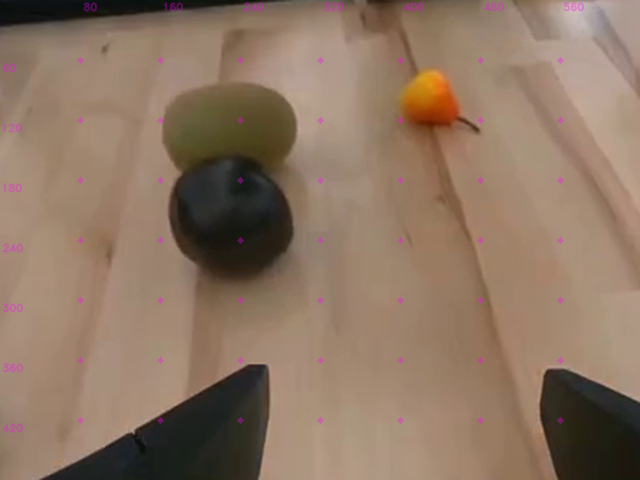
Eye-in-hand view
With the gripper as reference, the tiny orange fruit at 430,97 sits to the right.
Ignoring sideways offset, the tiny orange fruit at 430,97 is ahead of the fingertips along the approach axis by 256mm.
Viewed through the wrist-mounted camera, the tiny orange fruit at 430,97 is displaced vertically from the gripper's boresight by 47mm up.
